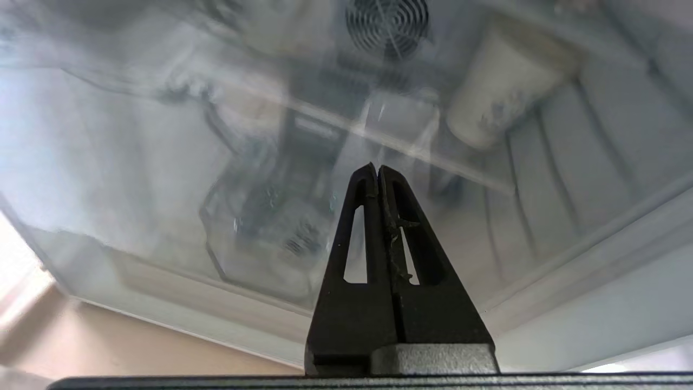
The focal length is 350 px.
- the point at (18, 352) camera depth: 28.7 centimeters
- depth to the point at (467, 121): 28.8 centimeters
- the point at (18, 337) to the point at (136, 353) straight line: 9.1 centimeters
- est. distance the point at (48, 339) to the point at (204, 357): 13.0 centimeters
